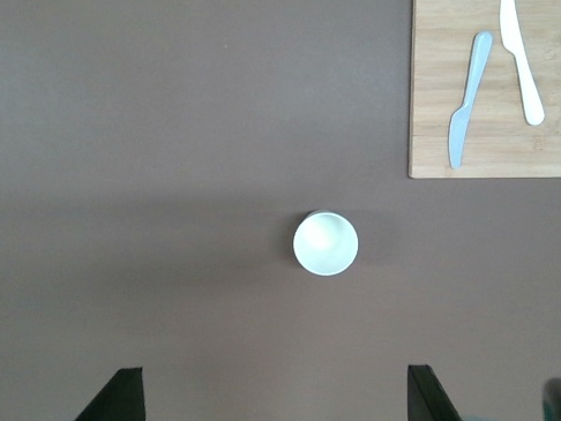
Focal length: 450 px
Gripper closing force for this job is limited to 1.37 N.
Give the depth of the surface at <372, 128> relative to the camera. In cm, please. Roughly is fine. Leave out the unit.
58

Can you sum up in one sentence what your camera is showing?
I'm looking down at a plain grey-brown surface with a small round white cup near the middle and two knives on a wooden board in the top right corner.

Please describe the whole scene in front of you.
A mostly empty grey-brown surface fills the view, with a small white cup standing near the centre. In the top right corner, a pale blue knife and a white knife lie on a light wooden board. The dark tips of my gripper show along the bottom edge.

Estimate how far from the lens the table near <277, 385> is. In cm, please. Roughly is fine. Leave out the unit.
65

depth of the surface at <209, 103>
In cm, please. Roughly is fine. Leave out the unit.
59

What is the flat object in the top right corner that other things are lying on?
A light wooden board.

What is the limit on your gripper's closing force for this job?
1.37 N

